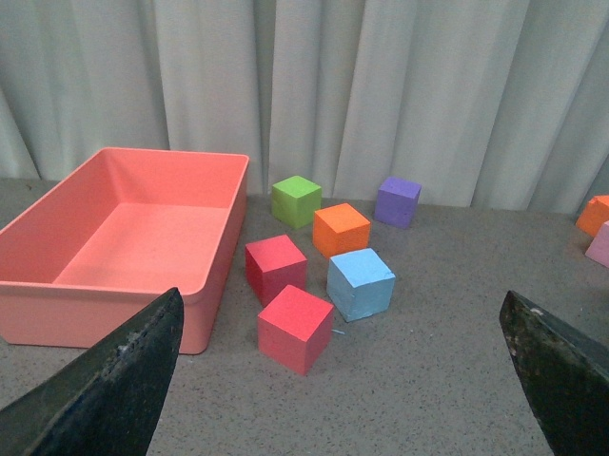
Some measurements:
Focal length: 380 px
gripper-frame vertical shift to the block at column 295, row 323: Down: 20.5 centimeters
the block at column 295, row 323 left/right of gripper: Left
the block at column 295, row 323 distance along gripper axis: 20.9 centimeters
